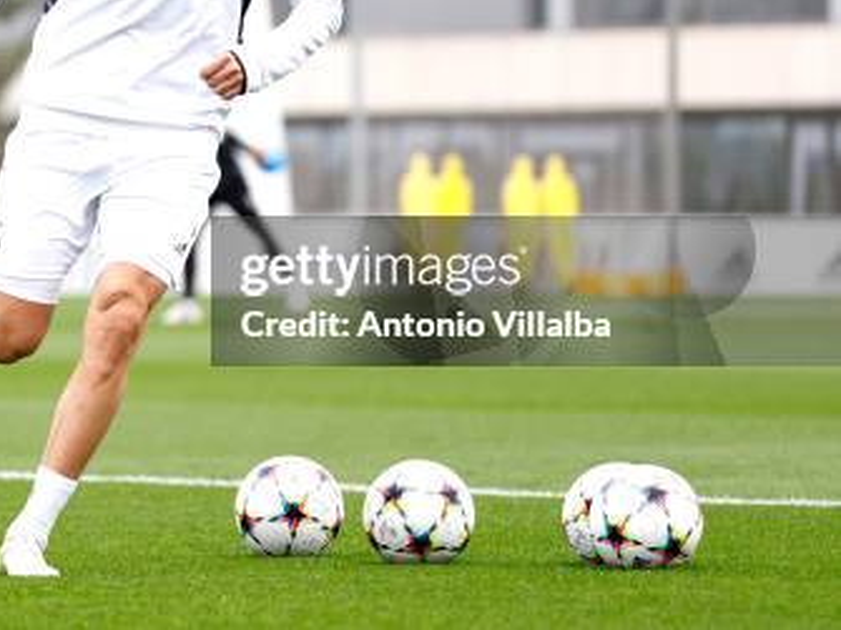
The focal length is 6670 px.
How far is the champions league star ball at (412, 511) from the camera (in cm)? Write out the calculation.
Endpoints: (362, 511), (476, 511)
Physical size ≈ 32.8 cm
Size in pixels = 476 - 362 = 114 px
Distance from the camera = focal length × physical size / size in pixels = 6670 × 32.8 / 114 = 1919.1 cm
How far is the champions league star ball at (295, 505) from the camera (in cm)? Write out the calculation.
Endpoints: (233, 505), (344, 505)
Physical size ≈ 32.6 cm
Size in pixels = 344 - 233 = 111 px
Distance from the camera = focal length × physical size / size in pixels = 6670 × 32.6 / 111 = 1958.9 cm
